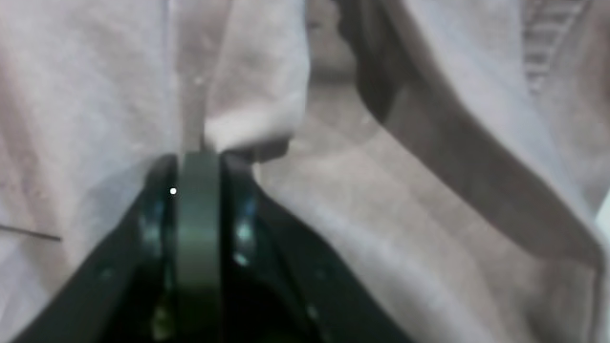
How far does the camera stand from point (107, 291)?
7.3 centimetres

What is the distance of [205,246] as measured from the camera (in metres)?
0.088

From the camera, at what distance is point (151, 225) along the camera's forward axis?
88mm

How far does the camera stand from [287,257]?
8.3 centimetres

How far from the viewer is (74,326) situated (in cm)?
6.6

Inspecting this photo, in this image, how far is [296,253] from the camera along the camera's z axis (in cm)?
8.5

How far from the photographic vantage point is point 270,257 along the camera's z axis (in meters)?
0.086

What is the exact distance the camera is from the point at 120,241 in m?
0.085
